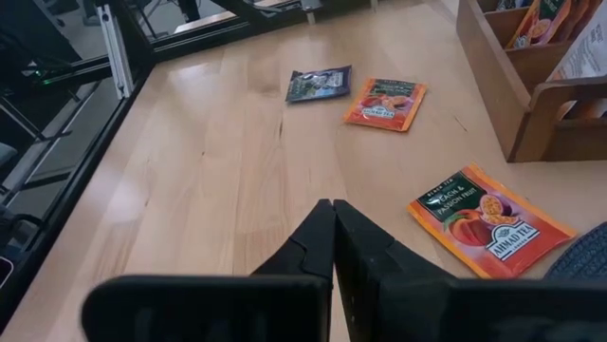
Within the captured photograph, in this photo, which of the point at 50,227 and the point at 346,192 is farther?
the point at 50,227

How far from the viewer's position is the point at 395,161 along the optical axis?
0.26 m

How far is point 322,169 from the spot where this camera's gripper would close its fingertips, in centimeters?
16.4

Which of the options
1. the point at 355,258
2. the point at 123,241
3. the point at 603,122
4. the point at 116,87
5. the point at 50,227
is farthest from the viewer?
the point at 116,87

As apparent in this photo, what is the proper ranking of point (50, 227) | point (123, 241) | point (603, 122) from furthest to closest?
1. point (50, 227)
2. point (123, 241)
3. point (603, 122)

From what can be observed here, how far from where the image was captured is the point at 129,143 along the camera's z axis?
381mm

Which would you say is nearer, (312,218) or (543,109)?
(312,218)

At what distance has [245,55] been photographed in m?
0.48

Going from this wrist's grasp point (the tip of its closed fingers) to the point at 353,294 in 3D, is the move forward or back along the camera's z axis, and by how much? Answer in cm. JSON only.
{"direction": "back", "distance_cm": 3.1}

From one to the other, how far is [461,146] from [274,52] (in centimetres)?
31.6

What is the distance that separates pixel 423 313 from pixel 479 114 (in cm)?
28.1

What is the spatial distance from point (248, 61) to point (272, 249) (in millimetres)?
331

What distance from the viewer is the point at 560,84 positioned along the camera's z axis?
190mm

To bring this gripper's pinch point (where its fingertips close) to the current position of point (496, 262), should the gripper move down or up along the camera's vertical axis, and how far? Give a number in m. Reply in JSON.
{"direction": "down", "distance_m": 0.037}

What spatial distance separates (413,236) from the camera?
0.686 ft

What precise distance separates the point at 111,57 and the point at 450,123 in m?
0.50

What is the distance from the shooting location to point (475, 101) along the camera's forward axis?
0.29 meters

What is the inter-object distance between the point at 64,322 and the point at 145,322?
0.26 m

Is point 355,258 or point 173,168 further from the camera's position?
point 173,168

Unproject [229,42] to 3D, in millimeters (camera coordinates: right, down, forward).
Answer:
(-124, -222, 538)

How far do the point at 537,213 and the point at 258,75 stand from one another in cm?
34.9

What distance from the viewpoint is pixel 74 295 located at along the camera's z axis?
237 millimetres

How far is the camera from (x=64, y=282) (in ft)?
0.82

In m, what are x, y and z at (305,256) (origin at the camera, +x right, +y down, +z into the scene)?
(0.001, 0.019, 0.068)

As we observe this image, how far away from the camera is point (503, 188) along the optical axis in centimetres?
21.7

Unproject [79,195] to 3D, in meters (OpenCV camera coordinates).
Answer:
(-0.242, 0.028, 0.334)

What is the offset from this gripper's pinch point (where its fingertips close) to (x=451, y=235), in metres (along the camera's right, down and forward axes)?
(0.088, 0.024, 0.091)
